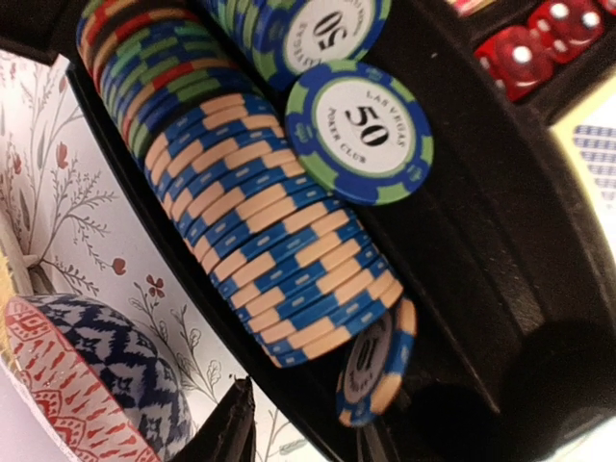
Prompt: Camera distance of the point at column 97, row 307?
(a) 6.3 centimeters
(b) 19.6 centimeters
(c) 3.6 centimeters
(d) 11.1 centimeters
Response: (d) 11.1 centimeters

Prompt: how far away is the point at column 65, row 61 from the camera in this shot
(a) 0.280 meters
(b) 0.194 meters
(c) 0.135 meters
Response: (c) 0.135 meters

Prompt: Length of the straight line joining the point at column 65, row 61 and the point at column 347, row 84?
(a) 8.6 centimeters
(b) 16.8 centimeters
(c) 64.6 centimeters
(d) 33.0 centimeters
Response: (b) 16.8 centimeters

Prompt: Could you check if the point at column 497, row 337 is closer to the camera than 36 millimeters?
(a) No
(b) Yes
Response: (a) No

